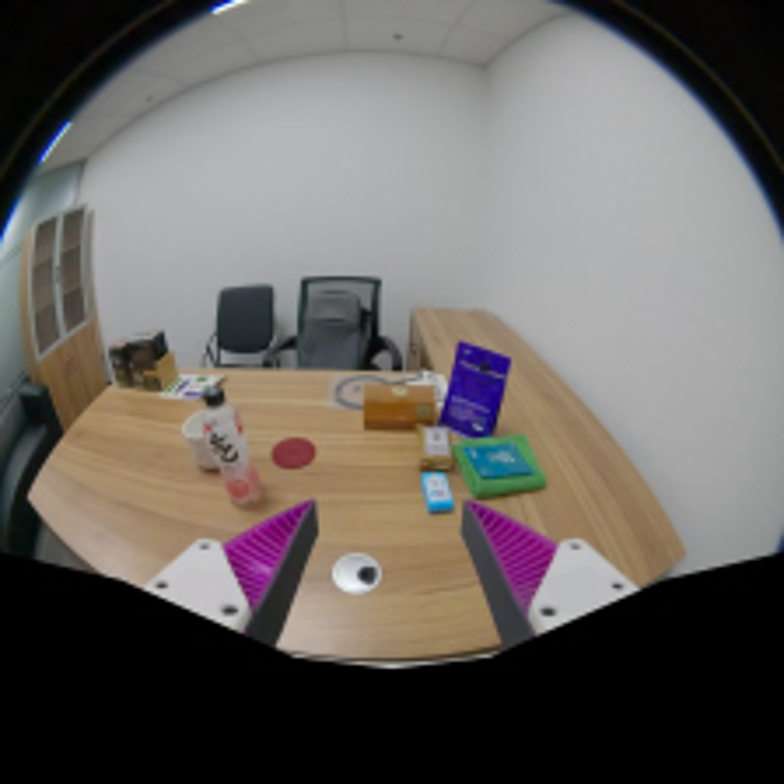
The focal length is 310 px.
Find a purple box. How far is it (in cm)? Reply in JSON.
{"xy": [481, 386], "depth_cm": 61.0}
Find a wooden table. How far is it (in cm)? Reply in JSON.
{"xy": [397, 540], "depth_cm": 41.9}
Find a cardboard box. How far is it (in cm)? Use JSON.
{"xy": [397, 407], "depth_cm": 63.0}
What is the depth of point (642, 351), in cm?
59.0
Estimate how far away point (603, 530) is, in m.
0.409
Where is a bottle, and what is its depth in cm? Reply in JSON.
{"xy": [225, 446], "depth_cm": 37.5}
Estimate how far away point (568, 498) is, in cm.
48.6
